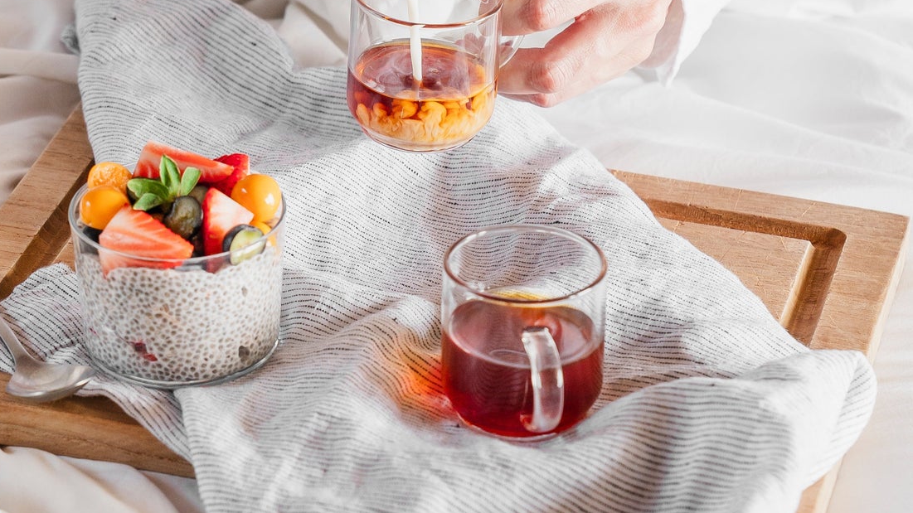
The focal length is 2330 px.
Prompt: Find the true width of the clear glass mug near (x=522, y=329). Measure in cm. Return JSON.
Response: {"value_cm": 5.7}

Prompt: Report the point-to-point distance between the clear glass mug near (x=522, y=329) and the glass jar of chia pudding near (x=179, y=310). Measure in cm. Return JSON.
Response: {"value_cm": 12.5}

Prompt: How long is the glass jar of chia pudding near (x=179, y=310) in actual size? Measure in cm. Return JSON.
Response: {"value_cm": 7.3}

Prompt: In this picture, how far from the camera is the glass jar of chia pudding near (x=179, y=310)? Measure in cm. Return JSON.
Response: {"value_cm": 83.7}

